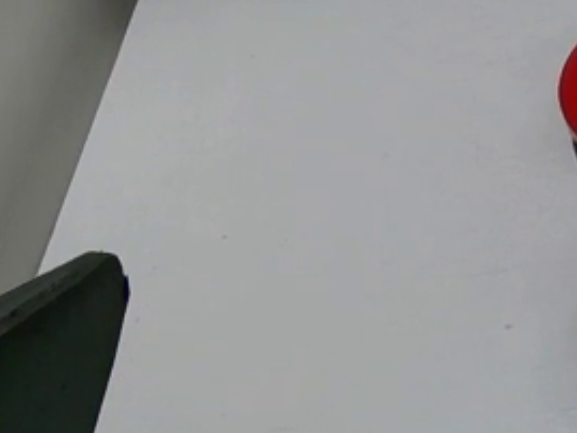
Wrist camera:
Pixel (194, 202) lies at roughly 0.52 m from the camera.
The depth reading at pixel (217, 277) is 0.47 m.
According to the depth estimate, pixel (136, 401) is 0.45 m from the camera.
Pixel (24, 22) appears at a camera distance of 0.64 m.
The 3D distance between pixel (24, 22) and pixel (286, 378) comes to 0.38 m.
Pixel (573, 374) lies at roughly 0.34 m from the camera.
